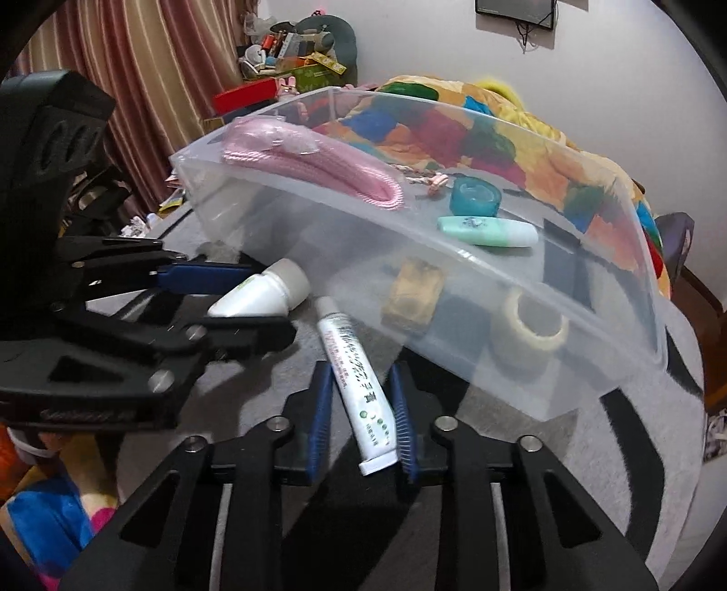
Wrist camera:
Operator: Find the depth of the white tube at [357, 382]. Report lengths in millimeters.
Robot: Approx. 110 millimeters
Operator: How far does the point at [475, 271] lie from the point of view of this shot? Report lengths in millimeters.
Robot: Approx. 69 millimeters
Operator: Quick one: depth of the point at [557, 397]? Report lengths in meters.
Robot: Approx. 0.082 meters
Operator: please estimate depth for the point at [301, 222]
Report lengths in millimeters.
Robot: Approx. 103 millimeters
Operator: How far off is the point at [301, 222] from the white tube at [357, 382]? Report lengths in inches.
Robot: Approx. 2.6 inches
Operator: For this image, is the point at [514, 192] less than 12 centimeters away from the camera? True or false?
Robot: False
